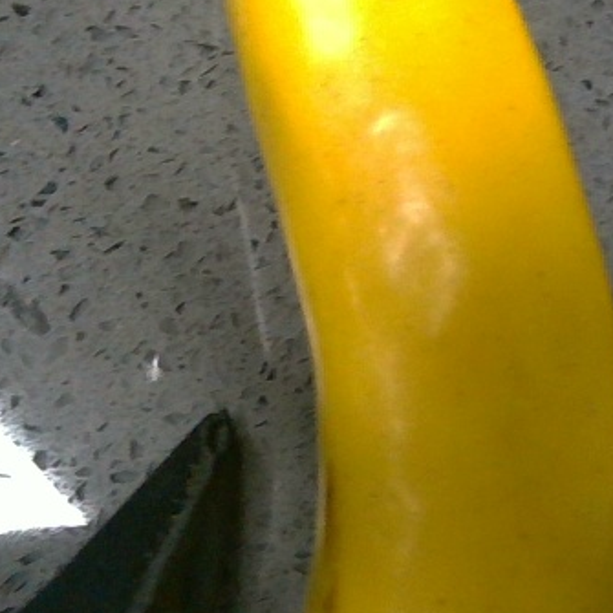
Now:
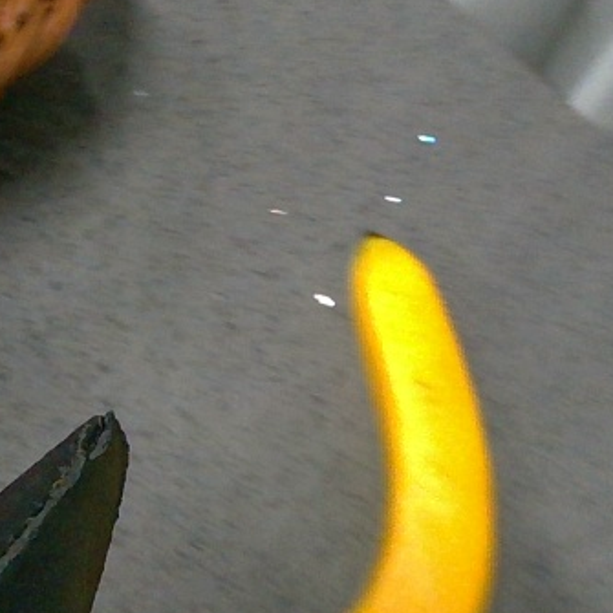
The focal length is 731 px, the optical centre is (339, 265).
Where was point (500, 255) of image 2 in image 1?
out of view
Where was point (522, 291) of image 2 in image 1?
out of view
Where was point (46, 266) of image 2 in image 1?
out of view
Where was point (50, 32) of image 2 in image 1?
out of view
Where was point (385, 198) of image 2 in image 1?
out of view
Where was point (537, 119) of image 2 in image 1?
out of view
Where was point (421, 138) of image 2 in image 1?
out of view
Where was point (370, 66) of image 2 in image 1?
out of view
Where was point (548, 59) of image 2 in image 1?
out of view
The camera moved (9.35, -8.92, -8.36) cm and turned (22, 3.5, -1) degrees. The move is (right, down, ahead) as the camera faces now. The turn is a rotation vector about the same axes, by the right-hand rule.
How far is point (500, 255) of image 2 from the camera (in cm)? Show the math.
Same point in image 1: out of view, so can't triangulate
Estimated depth ≈ 34.1 cm
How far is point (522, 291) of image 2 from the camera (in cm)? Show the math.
Same point in image 1: out of view, so can't triangulate
Estimated depth ≈ 33.2 cm
